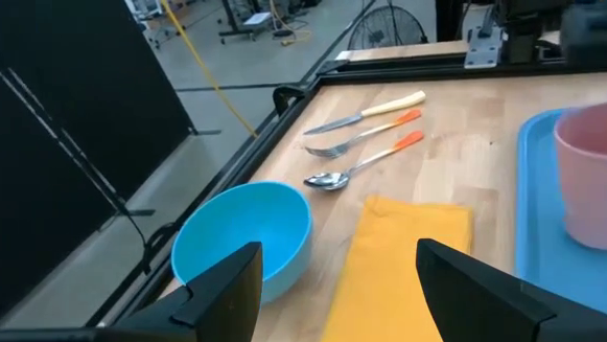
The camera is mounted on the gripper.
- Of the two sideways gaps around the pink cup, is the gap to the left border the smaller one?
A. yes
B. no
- B
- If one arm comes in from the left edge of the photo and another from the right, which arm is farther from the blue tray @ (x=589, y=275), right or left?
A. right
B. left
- B
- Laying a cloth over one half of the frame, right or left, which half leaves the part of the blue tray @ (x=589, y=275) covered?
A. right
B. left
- A
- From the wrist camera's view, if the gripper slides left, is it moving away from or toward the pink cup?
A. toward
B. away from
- B
